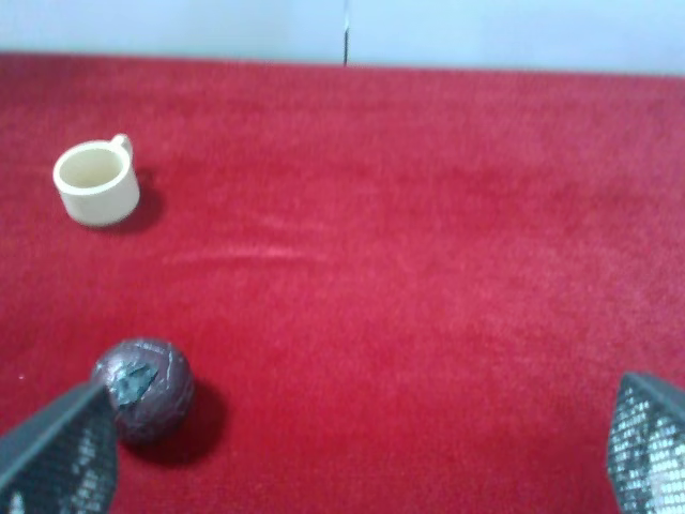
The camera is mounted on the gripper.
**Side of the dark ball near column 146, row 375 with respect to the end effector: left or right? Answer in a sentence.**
Relative to the end effector, the dark ball near column 146, row 375 falls on the left.

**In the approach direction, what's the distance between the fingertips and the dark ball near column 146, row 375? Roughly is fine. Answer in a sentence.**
The approach-axis offset between the TCP and the dark ball near column 146, row 375 is 0.22 meters.

